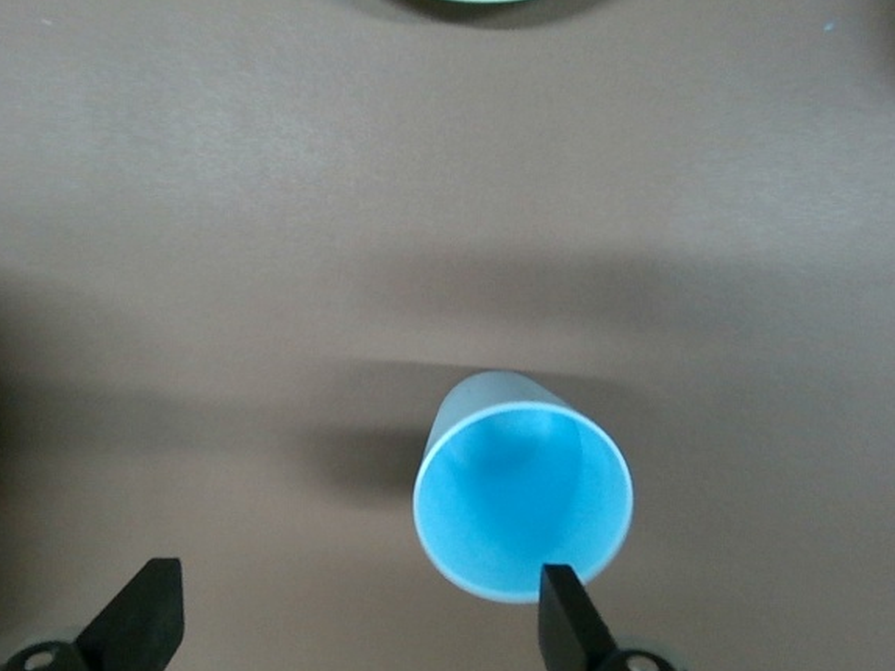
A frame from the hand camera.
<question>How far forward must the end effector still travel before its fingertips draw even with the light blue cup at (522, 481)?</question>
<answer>approx. 12.5 cm</answer>
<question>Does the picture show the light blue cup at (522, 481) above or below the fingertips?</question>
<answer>above</answer>
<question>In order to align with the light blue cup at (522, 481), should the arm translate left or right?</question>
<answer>right</answer>
